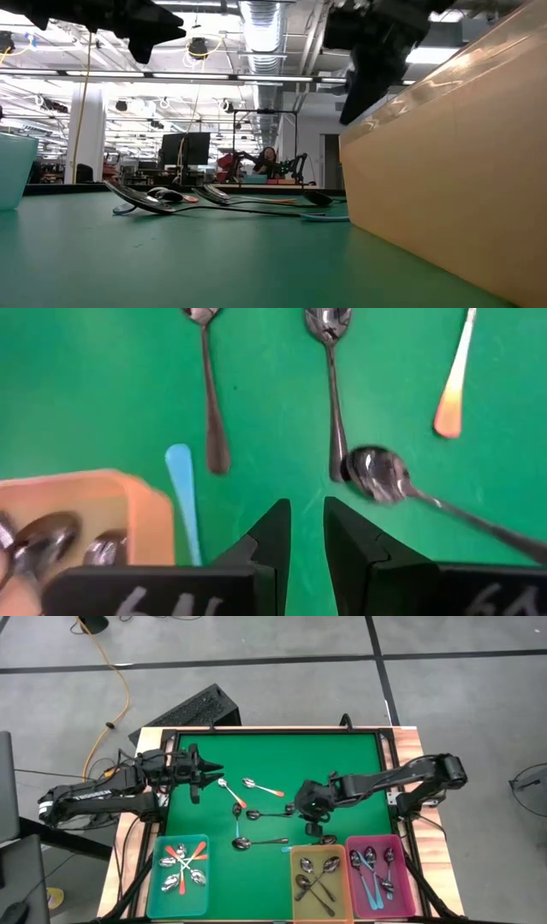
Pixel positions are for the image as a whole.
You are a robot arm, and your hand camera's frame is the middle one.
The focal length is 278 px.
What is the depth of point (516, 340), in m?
0.223
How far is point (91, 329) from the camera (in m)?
0.257
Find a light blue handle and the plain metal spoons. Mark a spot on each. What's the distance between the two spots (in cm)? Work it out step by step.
Light blue handle: pixel (183, 496), depth ≈ 22.4 cm
Plain metal spoons: pixel (331, 389), depth ≈ 22.9 cm
Offset in the image plane ≈ 14.9 cm
Depth offset = 22.9 - 22.4 = 0.5 cm
Total distance = sqrt(offset in the image plane^2 + depth offset^2) = sqrt(14.9^2 + 0.5^2) = 14.9 cm
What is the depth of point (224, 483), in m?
0.224
